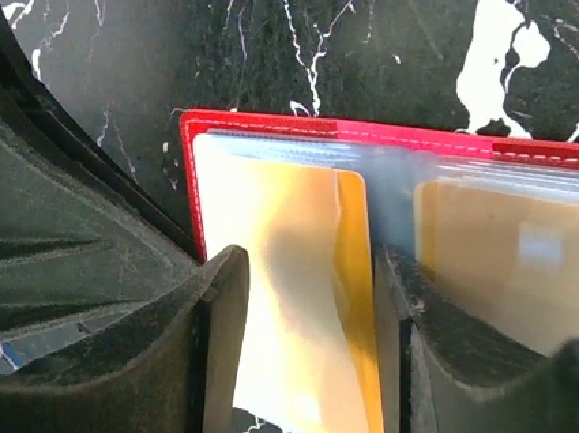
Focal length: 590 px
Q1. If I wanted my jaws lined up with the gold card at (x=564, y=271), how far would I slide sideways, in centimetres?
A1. right: 5.4

